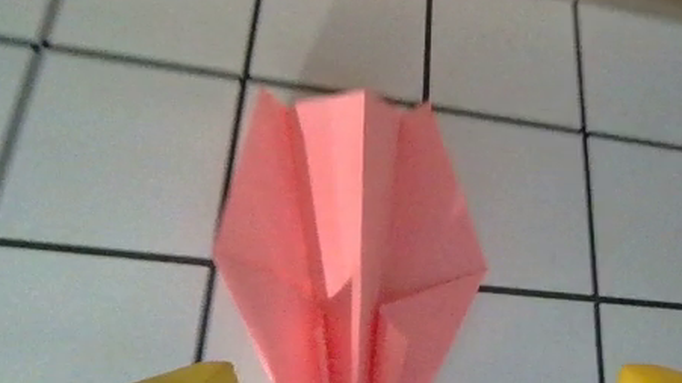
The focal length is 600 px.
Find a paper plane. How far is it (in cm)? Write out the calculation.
Pixel: (351, 279)
Opposite edges: (251, 334), (480, 251)
Apparent span = sqrt((480 - 251)^2 + (334 - 251)^2) = 244 px
Real span ≈ 11.6 cm
Depth = focal length * real span / apparent span = 600 * 11.6 / 244 = 28.5 cm
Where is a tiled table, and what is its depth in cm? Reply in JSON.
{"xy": [661, 230], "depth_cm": 35.0}
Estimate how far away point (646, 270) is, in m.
0.338
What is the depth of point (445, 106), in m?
0.344
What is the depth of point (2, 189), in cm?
26.9
